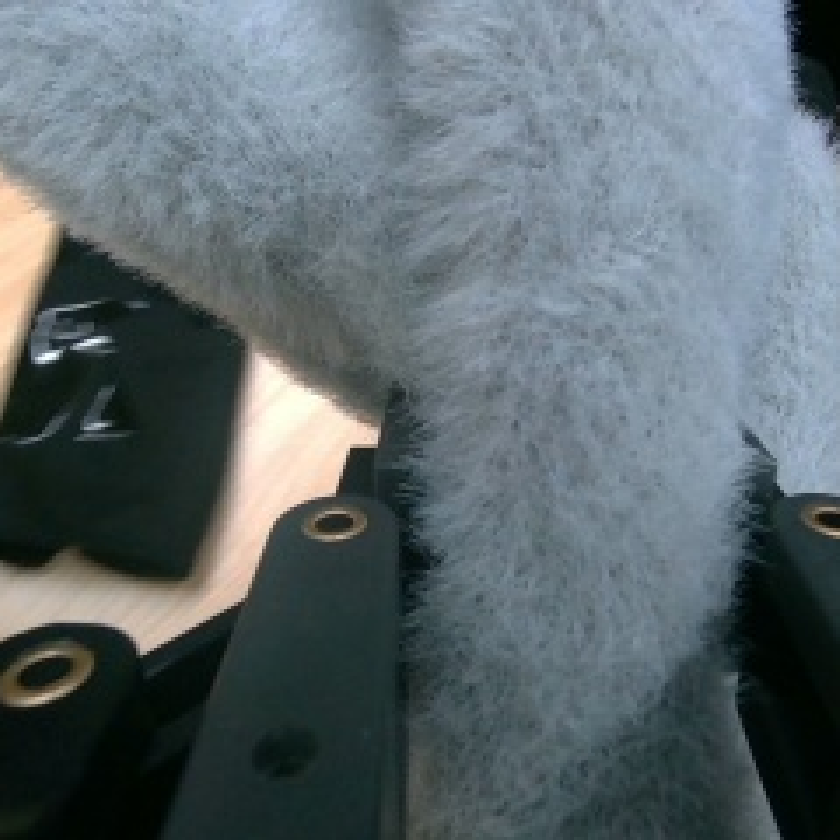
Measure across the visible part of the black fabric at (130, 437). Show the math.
True span ~ 9.6 cm
Endpoints: (12, 389), (223, 475)
Span in the image = sqrt((223 - 12)**2 + (475 - 389)**2) = 228 px
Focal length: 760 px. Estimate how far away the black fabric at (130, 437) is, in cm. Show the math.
Distance from the camera = focal length * true span / span in the image = 760 * 9.6 / 228 = 32.0 cm
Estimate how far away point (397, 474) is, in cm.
8.4
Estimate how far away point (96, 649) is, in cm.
6.1
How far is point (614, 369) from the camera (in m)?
0.077
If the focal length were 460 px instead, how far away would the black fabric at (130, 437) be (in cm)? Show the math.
Distance from the camera = focal length * true span / span in the image = 460 * 9.6 / 228 = 19.4 cm
